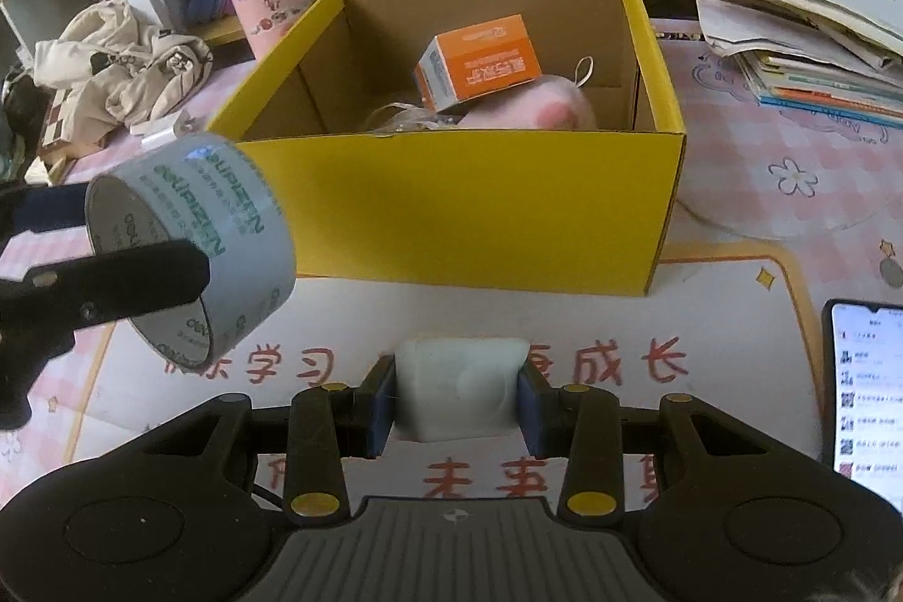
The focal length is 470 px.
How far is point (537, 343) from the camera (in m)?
0.253
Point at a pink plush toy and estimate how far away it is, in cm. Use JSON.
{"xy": [532, 106], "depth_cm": 25.4}
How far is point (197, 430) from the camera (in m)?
0.073
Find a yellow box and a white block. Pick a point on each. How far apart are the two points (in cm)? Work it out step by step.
Yellow box: at (469, 207), depth ≈ 22.1 cm
White block: at (462, 388), depth ≈ 11.7 cm
Offset across the image ≈ 5.7 cm
Depth offset = 22.1 - 11.7 = 10.4 cm
Total distance = sqrt(offset across the image^2 + depth offset^2) = sqrt(5.7^2 + 10.4^2) = 11.9 cm
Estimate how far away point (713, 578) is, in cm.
3.8
